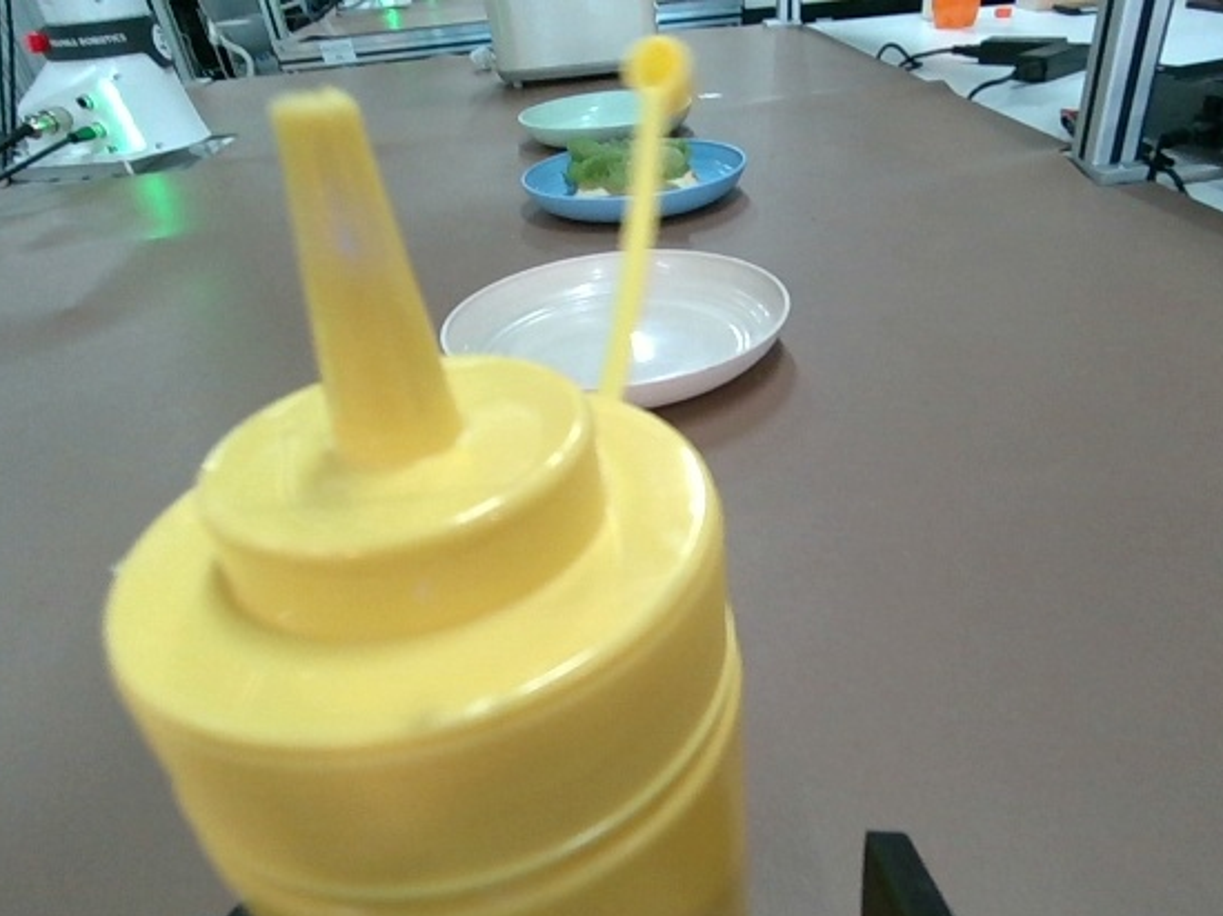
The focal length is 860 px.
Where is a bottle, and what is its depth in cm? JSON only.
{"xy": [425, 650], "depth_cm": 7.8}
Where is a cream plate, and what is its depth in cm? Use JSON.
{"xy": [717, 310], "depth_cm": 52.3}
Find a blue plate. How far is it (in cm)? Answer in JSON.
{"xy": [559, 198], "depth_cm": 69.6}
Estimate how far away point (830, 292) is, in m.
0.55
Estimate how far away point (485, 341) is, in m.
0.51
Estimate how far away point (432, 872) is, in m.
0.08
